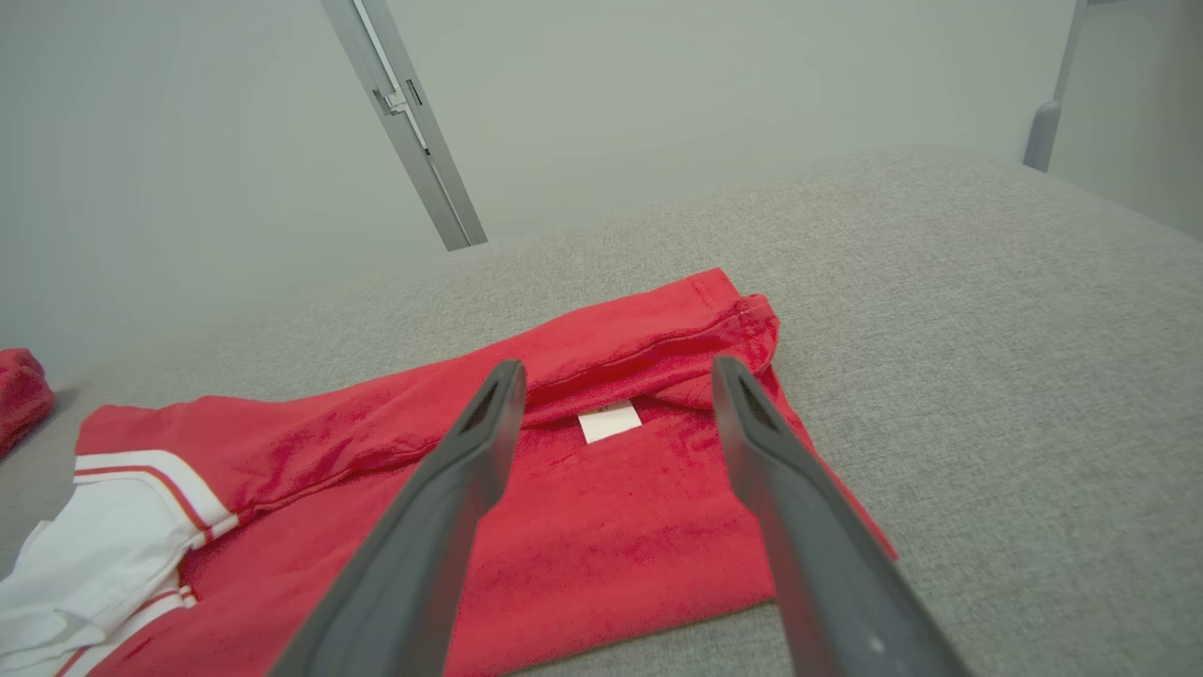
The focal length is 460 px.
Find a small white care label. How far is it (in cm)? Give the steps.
Position in the image: (612, 419)
Endpoints: (583, 429), (635, 411)
Size in the image = √((635 - 583)² + (429 - 411)²) = 55 px
Physical size ≈ 2.5 cm
Depth = focal length × physical size / size in the image = 460 × 2.5 / 55 = 20.9 cm
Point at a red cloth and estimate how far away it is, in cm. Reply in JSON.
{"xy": [620, 548], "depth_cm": 16.8}
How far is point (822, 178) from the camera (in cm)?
38.9
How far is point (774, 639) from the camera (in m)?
0.147
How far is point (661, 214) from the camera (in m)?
0.400
